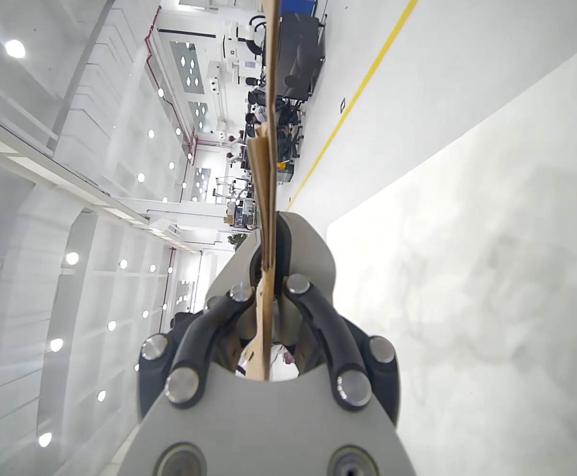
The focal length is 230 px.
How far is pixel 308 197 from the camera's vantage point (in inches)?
121.36

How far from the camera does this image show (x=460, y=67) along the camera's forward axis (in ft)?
3.044

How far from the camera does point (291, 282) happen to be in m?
0.088

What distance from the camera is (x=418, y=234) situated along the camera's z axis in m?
0.348

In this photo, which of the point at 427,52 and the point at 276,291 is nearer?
the point at 276,291

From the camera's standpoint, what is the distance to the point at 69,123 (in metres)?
3.250

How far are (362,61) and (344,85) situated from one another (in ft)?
1.138

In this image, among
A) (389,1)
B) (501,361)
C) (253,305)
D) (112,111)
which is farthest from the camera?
(112,111)

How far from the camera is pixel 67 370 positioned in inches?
146.77

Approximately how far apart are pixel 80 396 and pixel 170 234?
398.3 centimetres

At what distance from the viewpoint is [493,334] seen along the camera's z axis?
9.17 inches

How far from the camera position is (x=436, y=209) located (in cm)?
31.5

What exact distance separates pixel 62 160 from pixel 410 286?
491.8cm

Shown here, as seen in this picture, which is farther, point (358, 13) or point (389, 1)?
point (358, 13)

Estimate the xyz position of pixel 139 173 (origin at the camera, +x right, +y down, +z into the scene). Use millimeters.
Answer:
(-3743, -1624, 5329)

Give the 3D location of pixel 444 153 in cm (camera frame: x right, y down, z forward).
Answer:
(21.3, -11.5, 30.2)

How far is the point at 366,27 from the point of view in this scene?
1763 mm

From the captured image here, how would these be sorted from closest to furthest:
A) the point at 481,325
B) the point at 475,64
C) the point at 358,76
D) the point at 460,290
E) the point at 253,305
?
1. the point at 253,305
2. the point at 481,325
3. the point at 460,290
4. the point at 475,64
5. the point at 358,76

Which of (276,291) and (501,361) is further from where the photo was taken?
(501,361)

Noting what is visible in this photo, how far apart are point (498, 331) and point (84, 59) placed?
5.805 meters

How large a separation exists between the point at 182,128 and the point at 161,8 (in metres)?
2.942

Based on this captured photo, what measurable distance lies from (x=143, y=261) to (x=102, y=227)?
177.9 centimetres

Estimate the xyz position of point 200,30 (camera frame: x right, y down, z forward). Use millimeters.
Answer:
(-2094, -4911, 4780)
